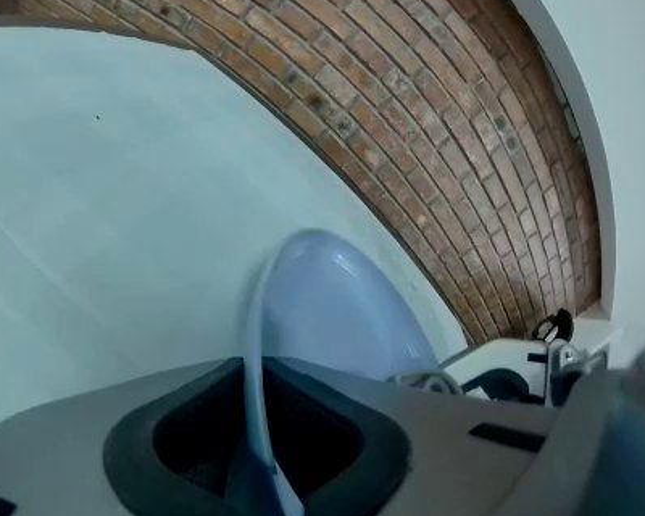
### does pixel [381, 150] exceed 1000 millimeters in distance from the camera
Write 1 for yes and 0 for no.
0

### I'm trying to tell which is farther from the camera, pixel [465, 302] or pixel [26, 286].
Pixel [465, 302].

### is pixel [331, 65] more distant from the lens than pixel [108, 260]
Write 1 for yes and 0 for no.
1

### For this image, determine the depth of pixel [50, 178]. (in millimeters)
~67 millimeters.

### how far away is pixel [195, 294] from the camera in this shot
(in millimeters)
~116 millimeters.

